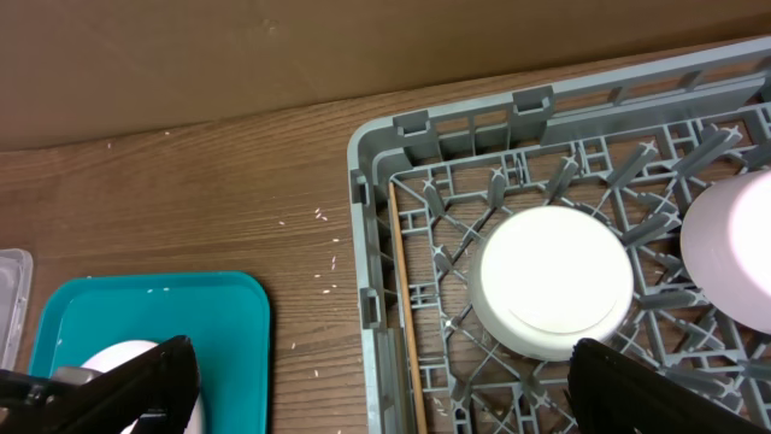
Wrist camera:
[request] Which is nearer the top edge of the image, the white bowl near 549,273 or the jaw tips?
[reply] the white bowl near 549,273
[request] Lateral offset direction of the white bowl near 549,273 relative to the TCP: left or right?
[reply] right
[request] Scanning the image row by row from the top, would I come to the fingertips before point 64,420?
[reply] yes
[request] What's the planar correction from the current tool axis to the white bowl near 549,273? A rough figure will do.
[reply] 11 centimeters to the right, 7 centimeters down
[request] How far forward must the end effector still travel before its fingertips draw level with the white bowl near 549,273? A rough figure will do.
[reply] 15 centimeters
